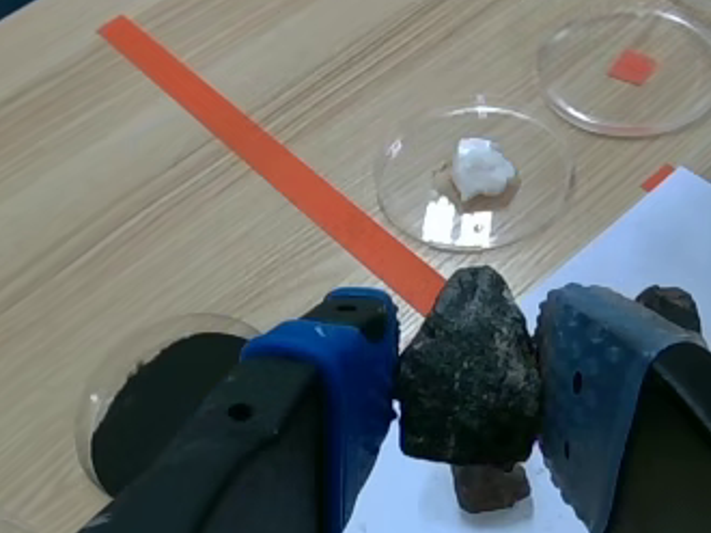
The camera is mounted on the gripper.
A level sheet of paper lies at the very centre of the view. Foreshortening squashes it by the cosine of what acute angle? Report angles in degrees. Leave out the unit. 39
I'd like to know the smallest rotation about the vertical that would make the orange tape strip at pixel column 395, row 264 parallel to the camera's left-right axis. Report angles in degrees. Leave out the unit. 51
